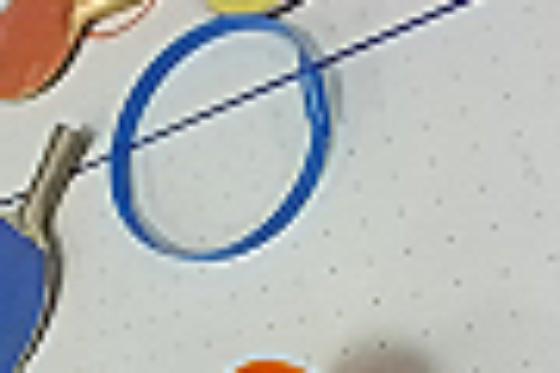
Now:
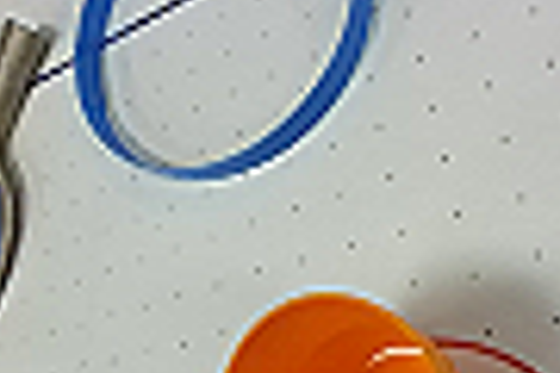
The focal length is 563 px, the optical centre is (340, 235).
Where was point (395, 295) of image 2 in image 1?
[330, 358]
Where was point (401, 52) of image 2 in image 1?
[345, 181]
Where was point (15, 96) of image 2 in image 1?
[60, 179]
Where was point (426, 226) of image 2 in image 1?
[354, 308]
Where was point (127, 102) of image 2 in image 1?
[147, 195]
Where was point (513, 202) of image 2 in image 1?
[412, 295]
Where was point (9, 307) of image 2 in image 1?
[46, 351]
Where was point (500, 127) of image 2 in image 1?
[406, 242]
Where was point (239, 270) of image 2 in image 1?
[224, 332]
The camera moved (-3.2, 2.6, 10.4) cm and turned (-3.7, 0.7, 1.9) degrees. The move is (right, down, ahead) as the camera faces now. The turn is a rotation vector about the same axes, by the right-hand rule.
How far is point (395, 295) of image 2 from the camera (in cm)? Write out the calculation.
In image 1: (330, 358)
Lens distortion: small
Without the rotation = (330, 358) rotated by (3.7, -0.7, -1.9) degrees = (327, 321)
Disparity in x = 327 - 395 = -68 px
Pixels from centre = 327 - 340 = -13 px
Depth = (focal length · move right - pixels from centre · move ahead) / disparity = (563 · (-3.2) - (-13) · 10.4) / (-68) = (-1801.6 - (-135.2)) / (-68) = -1666.4 / (-68) = 24.5 cm
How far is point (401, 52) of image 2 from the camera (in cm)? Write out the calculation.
In image 1: (345, 181)
Lens distortion: small
Without the rotation = (345, 181) rotated by (3.7, -0.7, -1.9) degrees = (336, 144)
Disparity in y = 144 - 52 = 92 px
Pixels from centre = 144 - 235 = -91 px
Depth = (focal length · move down - pixels from centre · move ahead) / disparity = (563 · 2.6 - (-91) · 10.4) / 92 = (1463.8 - (-946.4)) / 92 = 2410.2 / 92 = 26.2 cm
